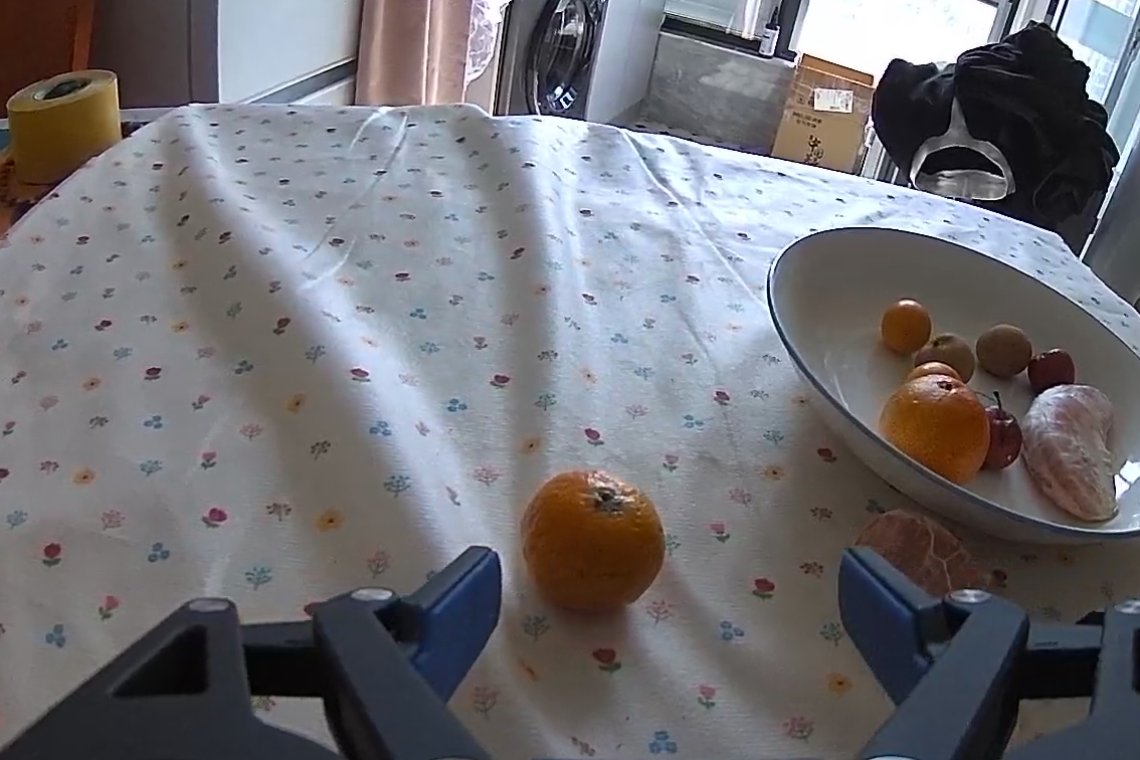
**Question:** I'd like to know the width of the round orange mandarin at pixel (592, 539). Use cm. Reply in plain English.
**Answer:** Roughly 3.8 centimeters.

